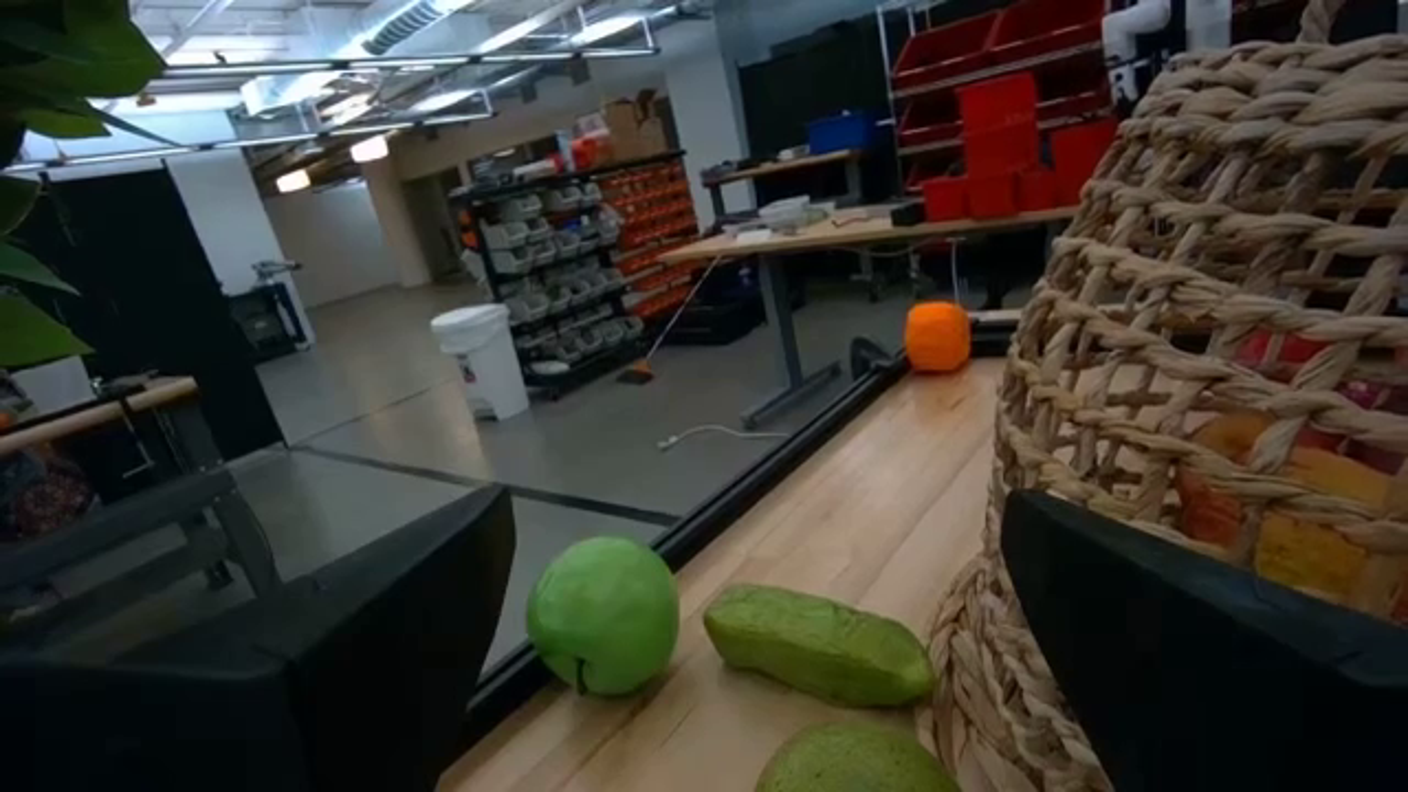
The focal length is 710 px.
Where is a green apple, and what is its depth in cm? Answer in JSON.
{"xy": [603, 603], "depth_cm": 35.7}
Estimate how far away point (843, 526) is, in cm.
49.9
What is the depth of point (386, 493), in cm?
309.4
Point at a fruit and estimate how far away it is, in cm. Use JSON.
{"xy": [832, 650], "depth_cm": 32.7}
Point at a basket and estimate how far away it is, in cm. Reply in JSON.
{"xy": [1235, 238], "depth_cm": 18.3}
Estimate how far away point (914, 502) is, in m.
0.508
